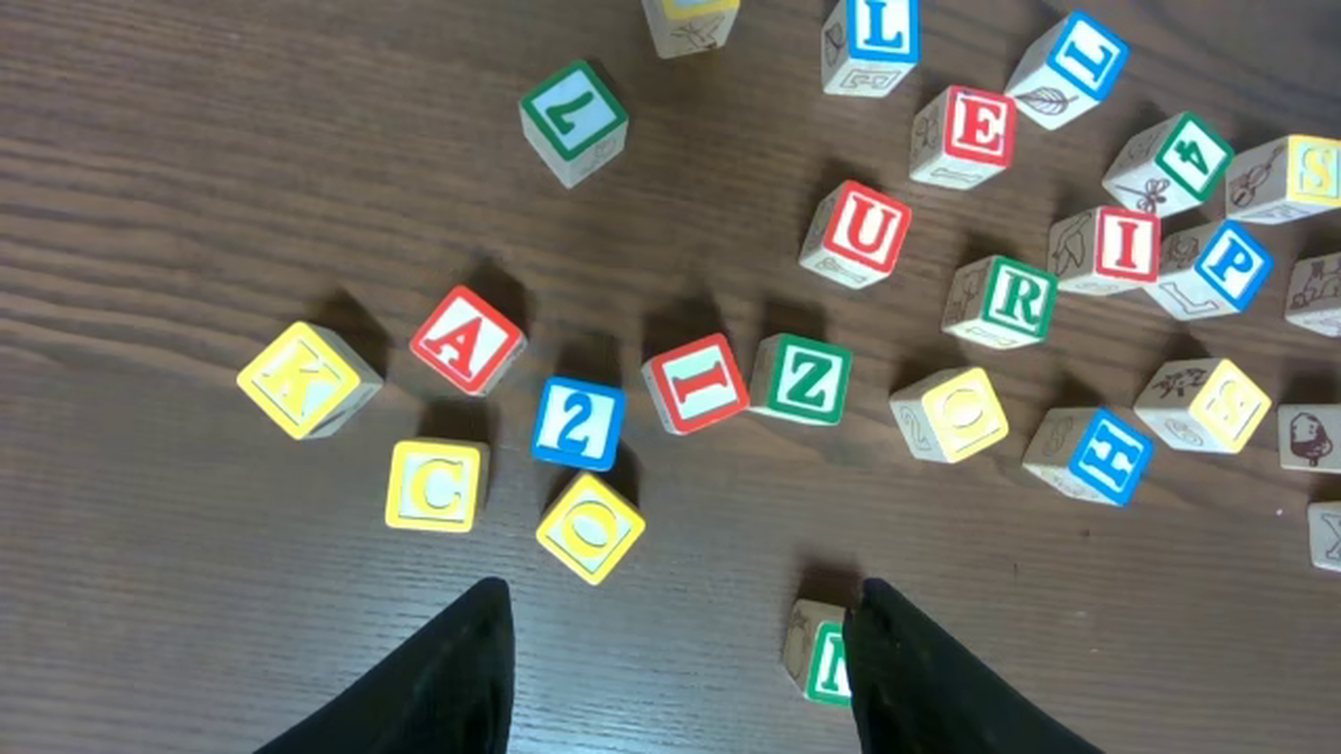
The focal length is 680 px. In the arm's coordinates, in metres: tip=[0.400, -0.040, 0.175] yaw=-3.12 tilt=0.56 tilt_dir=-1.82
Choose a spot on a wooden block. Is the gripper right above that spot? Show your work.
Wooden block: pixel (589, 533)
Spot straight below the gripper: (601, 505)
Gap right in the image ≈ -0.004 m
Gap up in the image ≈ -0.010 m
Image right, in the arm's axes = (cos(yaw), sin(yaw)) = (cos(-3.12), sin(-3.12)) = (-1.000, -0.022)
Image up, in the arm's axes = (-sin(yaw), cos(yaw)) = (0.022, -1.000)
Move = gap right × image right + gap up × image up = -0.004 × (-1.000, -0.022) + (-0.010) × (0.022, -1.000) = (0.004, 0.010) m
New position = tip + move = (0.400, -0.040) + (0.004, 0.010) = (0.404, -0.030) m
Length of the move = √(0.004² + 0.010²) = 0.011 m
Lined up (within 0.02 m)? 0.011 < 0.02, so yes
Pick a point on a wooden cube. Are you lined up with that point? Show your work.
Wooden cube: pixel (1176, 158)
Spot straight below the gripper: (601, 505)
Gap right in the image ≈ 0.240 m
Gap up in the image ≈ 0.143 m
Image right, in the arm's axes = (cos(yaw), sin(yaw)) = (cos(-3.12), sin(-3.12)) = (-1.000, -0.022)
Image up, in the arm's axes = (-sin(yaw), cos(yaw)) = (0.022, -1.000)
Move = gap right × image right + gap up × image up = 0.240 × (-1.000, -0.022) + 0.143 × (0.022, -1.000) = (-0.237, -0.148) m
New position = tip + move = (0.400, -0.040) + (-0.237, -0.148) = (0.163, -0.188) m
Length of the move = √((-0.237)² + (-0.148)²) = 0.279 m
Lined up (within 0.02 m)? 0.279 ≥ 0.02, so no
